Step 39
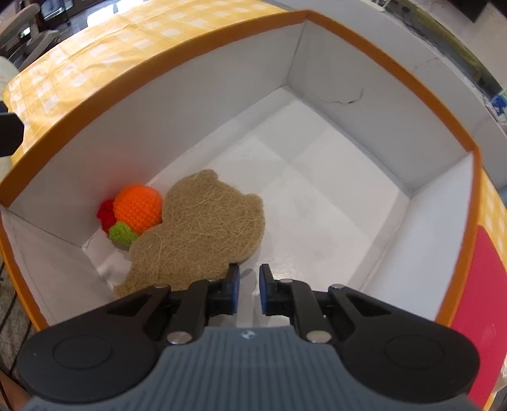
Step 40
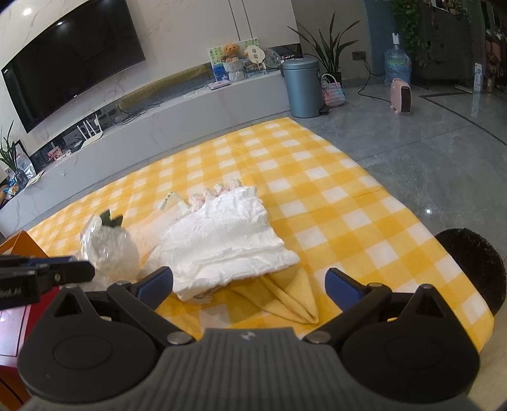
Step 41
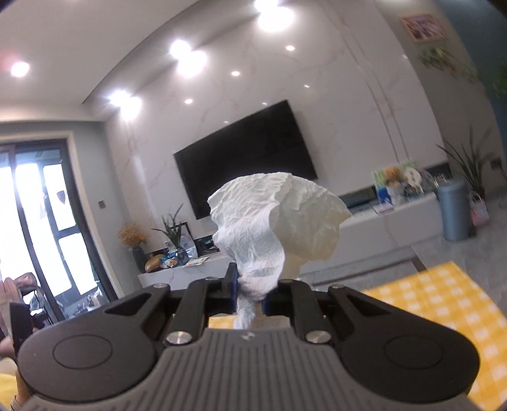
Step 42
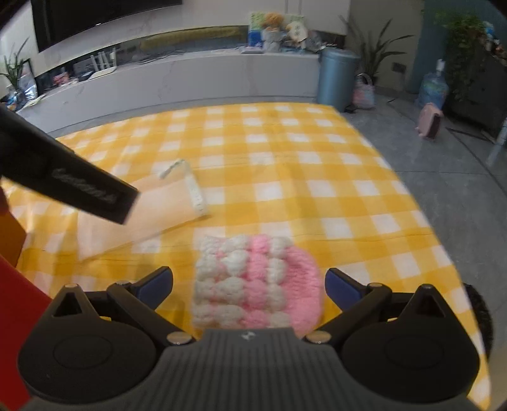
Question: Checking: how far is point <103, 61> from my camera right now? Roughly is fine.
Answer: approx. 48 in

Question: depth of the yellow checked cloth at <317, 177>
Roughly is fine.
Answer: approx. 10 in

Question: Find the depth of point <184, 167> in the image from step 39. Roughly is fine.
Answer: approx. 8 in

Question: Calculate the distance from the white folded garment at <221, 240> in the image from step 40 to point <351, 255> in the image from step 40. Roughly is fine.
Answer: approx. 5 in

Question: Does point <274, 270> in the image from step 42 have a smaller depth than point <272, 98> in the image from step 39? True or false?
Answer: true

